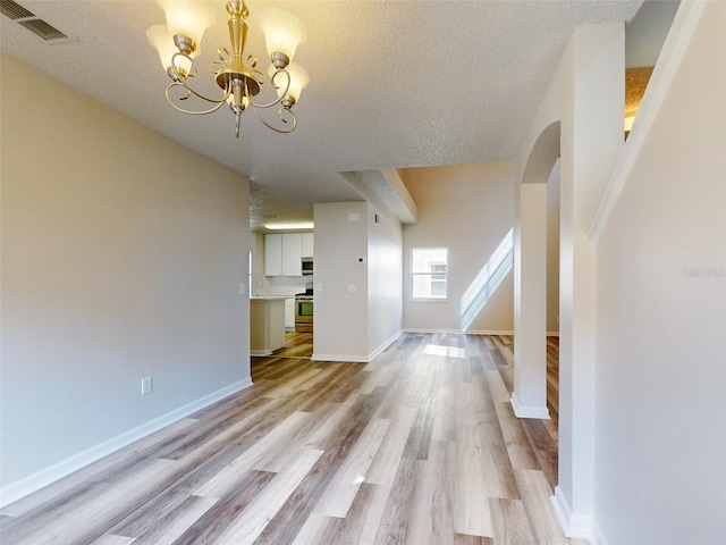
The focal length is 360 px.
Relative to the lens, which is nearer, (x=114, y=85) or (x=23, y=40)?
(x=23, y=40)

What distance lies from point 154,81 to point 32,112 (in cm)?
67

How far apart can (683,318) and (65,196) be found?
2.99 meters

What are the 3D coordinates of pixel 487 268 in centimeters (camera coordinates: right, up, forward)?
(275, 9, 798)

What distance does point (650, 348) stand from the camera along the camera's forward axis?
119 centimetres

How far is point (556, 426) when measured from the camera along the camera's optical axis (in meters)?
2.85

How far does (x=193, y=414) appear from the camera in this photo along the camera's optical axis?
3109 millimetres

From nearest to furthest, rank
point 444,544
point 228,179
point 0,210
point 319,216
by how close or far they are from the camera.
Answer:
point 444,544
point 0,210
point 228,179
point 319,216

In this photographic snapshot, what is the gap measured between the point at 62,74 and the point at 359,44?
1714mm

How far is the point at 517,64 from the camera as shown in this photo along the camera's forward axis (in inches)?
76.4

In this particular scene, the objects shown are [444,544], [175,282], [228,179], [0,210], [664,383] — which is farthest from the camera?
[228,179]

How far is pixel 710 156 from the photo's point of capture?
0.92 meters

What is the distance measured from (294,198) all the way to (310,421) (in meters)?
3.12

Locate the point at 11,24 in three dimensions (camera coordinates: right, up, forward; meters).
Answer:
(-1.61, 1.14, 1.65)

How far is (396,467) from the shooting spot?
224 cm

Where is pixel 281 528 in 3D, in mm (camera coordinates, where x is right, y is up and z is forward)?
(-377, -1188, 1675)

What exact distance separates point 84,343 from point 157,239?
35.9 inches

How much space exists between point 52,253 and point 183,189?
122cm

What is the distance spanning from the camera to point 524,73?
203 centimetres

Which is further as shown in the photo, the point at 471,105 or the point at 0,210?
the point at 471,105

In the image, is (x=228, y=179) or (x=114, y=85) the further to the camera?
(x=228, y=179)

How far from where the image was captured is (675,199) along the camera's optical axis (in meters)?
1.07

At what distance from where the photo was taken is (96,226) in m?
2.36
